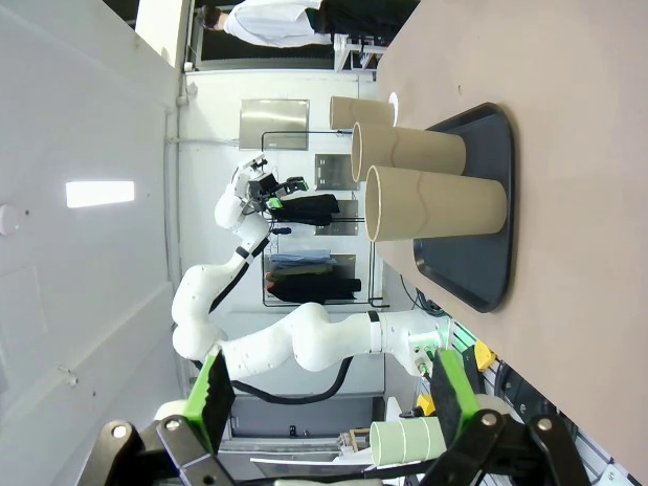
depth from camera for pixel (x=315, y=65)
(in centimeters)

Looks like 419.0 centimeters.

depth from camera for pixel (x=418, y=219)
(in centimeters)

Looks like 39.7 centimeters.

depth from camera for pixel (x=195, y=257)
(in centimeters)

Looks like 423.8 centimeters.

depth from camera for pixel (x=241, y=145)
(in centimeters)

Looks like 416.7 centimeters.

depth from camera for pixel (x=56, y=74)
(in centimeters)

Looks like 180.3 centimeters.

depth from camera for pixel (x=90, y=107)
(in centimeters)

Looks like 228.9 centimeters.

